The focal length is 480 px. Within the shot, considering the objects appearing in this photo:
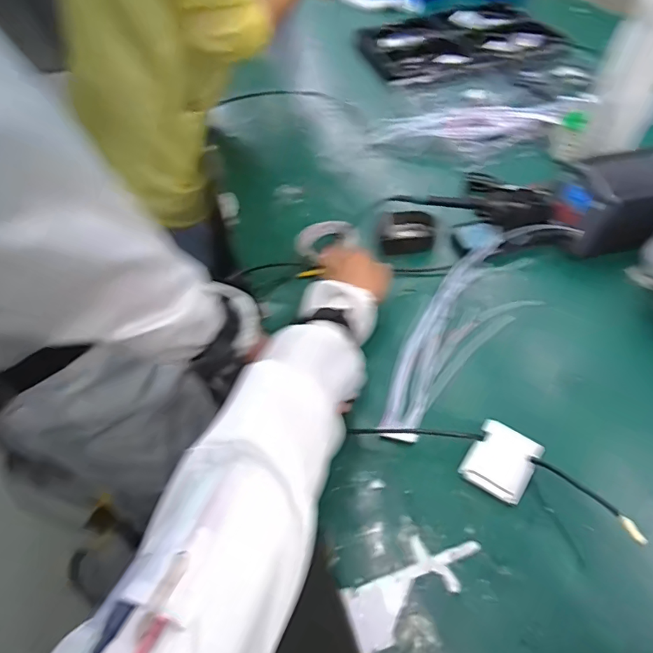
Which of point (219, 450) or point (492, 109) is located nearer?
point (219, 450)

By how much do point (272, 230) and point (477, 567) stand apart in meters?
0.584

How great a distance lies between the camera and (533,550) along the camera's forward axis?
47.9 centimetres

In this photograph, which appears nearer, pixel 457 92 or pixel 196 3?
pixel 196 3

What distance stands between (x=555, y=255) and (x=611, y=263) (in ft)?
0.266

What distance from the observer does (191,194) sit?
3.442 feet

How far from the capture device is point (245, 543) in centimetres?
30.9

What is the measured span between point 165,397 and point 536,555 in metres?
0.432

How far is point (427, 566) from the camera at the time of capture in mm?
480

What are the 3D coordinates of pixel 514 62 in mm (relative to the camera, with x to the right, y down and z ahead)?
(445, -625, 1128)

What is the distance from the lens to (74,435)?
20.42 inches

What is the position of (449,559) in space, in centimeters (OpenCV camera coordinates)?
(12.4, 23.7, 48.3)

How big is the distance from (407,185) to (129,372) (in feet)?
1.985

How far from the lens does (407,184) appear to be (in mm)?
883

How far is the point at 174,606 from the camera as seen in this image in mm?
251

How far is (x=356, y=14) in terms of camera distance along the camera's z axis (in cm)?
143.9

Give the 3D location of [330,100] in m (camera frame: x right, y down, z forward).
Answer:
(0.008, -0.534, 1.126)

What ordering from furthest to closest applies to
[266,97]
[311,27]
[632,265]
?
1. [311,27]
2. [266,97]
3. [632,265]

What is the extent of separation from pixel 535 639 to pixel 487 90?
1026 mm

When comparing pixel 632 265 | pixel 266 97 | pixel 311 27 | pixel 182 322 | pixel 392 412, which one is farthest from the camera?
pixel 311 27

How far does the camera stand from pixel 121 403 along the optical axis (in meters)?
0.517

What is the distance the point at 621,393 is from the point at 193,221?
0.908m
